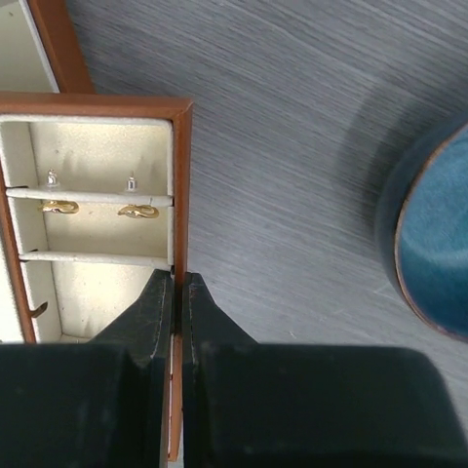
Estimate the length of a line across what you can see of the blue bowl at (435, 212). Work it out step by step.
True span ≈ 11.1 cm
Edge pixels: (435, 129), (435, 328)
Span in pixels = 328 - 129 = 199 px
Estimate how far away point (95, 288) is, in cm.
15.2
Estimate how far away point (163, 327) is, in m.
0.09
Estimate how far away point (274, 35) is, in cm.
22.8
